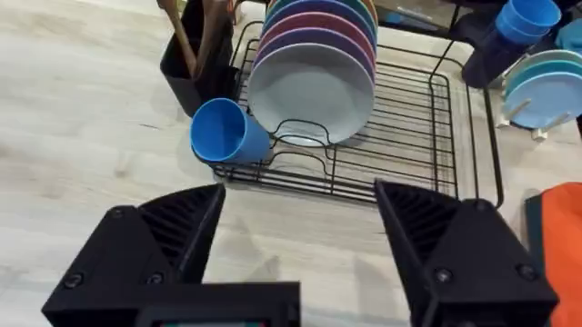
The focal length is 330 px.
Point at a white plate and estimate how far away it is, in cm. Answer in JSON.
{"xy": [310, 82], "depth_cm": 45.2}
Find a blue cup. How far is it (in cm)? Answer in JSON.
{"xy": [229, 137], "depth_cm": 46.3}
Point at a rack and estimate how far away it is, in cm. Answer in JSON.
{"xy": [403, 149], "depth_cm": 53.8}
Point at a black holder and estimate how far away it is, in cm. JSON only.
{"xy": [211, 86], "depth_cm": 44.8}
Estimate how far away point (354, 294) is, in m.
0.436
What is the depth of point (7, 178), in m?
0.455
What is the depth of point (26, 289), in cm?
40.0
